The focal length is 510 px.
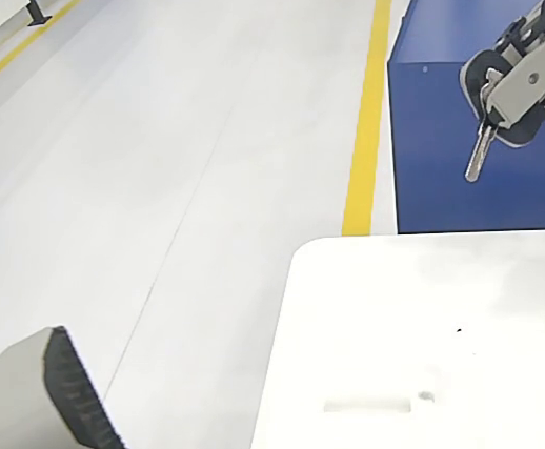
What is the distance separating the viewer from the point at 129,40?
3.63 meters

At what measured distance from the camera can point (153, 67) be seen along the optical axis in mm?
3202

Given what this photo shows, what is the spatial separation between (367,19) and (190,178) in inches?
64.36

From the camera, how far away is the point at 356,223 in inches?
70.22

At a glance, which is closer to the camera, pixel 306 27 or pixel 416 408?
pixel 416 408

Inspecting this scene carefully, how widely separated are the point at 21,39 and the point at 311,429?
425.2 cm

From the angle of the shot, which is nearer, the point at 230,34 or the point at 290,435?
the point at 290,435

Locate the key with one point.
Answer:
[480,149]

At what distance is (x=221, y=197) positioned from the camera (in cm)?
206.7

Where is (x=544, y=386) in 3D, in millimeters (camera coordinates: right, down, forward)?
(309, 177, 515)

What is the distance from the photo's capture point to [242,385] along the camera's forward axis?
1350 millimetres

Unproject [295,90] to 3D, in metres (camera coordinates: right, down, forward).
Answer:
(0.118, -0.632, 2.649)

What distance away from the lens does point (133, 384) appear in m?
1.44

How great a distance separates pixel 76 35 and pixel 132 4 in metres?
0.51

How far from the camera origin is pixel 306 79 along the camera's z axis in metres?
2.71

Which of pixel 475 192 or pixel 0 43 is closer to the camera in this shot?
pixel 475 192

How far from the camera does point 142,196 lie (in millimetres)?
2188

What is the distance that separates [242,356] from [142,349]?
319mm
